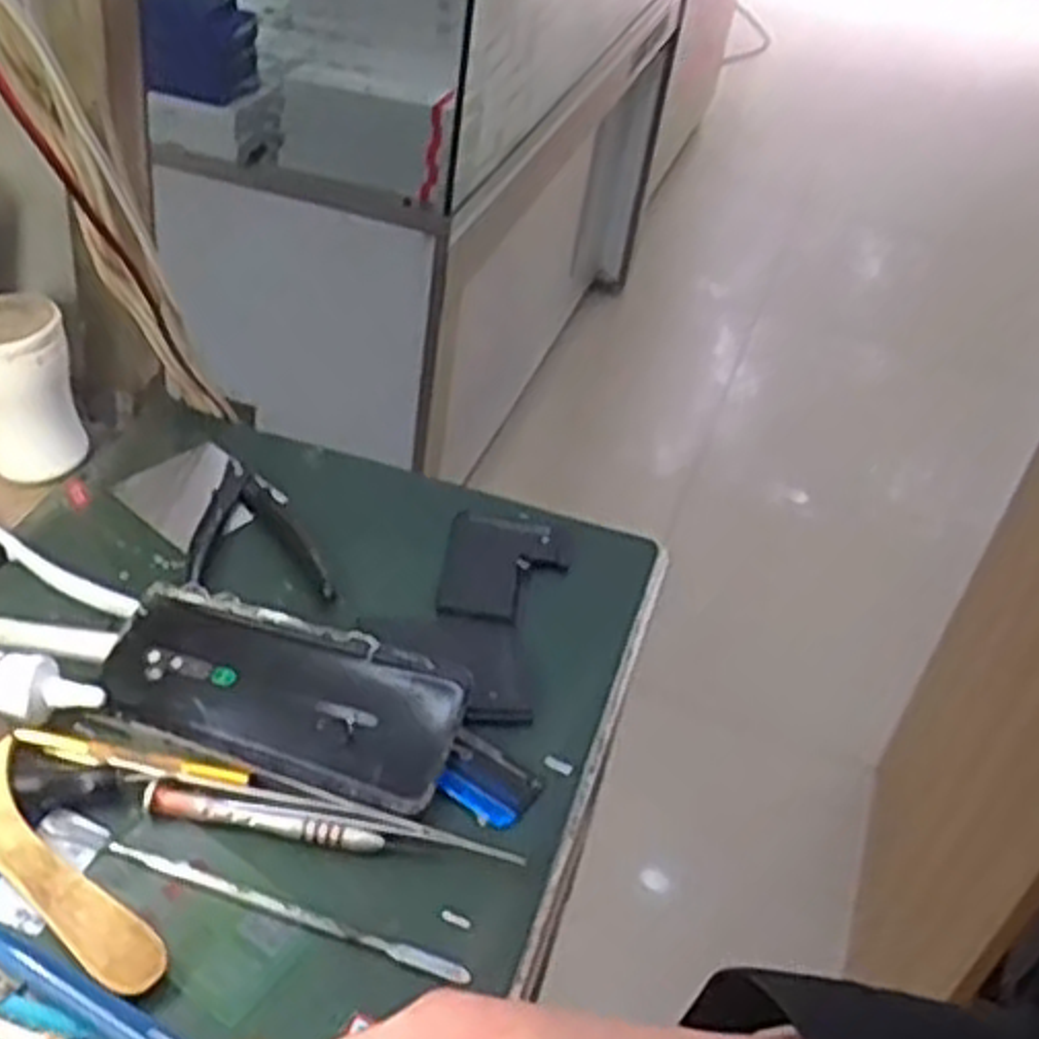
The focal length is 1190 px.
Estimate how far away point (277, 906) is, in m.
0.444
